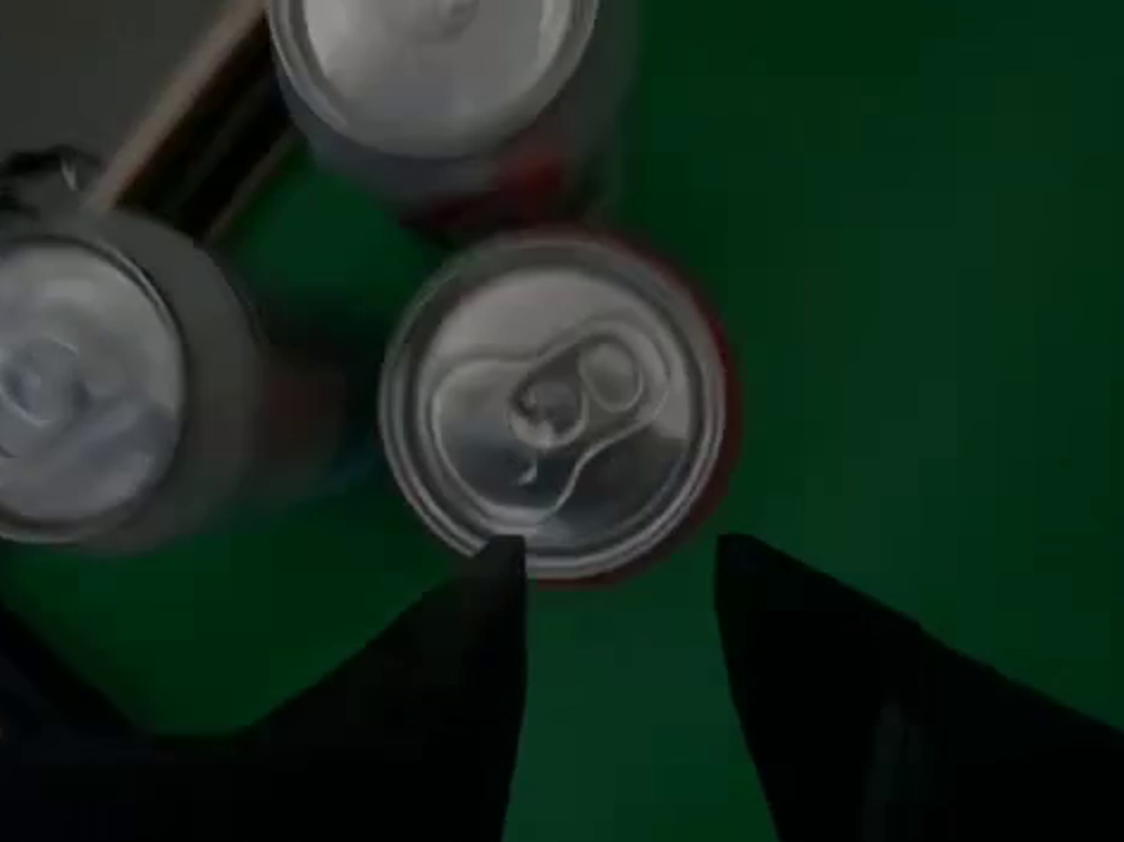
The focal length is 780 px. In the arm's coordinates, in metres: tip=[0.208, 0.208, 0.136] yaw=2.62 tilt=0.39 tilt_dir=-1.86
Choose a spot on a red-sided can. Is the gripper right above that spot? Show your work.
Red-sided can: pixel (557, 399)
Going straight down, the gripper lands at: (614, 561)
Gap right in the picture ≈ -0.009 m
Gap up in the picture ≈ 0.025 m
Picture right, in the arm's axes = (cos(yaw), sin(yaw)) = (cos(2.62), sin(2.62)) = (-0.867, 0.498)
Picture up, in the arm's axes = (-sin(yaw), cos(yaw)) = (-0.498, -0.867)
Move = gap right * picture right + gap up * picture up = -0.009 * (-0.867, 0.498) + 0.025 * (-0.498, -0.867) = (-0.005, -0.026) m
Target = tip + move = (0.208, 0.208) + (-0.005, -0.026) = (0.203, 0.182) m
Length of the move = sqrt((-0.005)^2 + (-0.026)^2) = 0.026 m
Lined up (within 0.02 m)? 0.026 >= 0.02, so no
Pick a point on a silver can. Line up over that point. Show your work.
Silver can: pixel (56, 380)
Going straight down, the gripper lands at: (614, 561)
Gap right in the picture ≈ -0.094 m
Gap up in the picture ≈ 0.029 m
Picture right, in the arm's axes = (cos(yaw), sin(yaw)) = (cos(2.62), sin(2.62)) = (-0.867, 0.498)
Picture up, in the arm's axes = (-sin(yaw), cos(yaw)) = (-0.498, -0.867)
Move = gap right * picture right + gap up * picture up = -0.094 * (-0.867, 0.498) + 0.029 * (-0.498, -0.867) = (0.067, -0.072) m
Target = tip + move = (0.208, 0.208) + (0.067, -0.072) = (0.275, 0.136) m
Length of the move = sqrt(0.067^2 + (-0.072)^2) = 0.098 m
Lined up to begin with (within 0.02 m)? 0.098 >= 0.02, so no
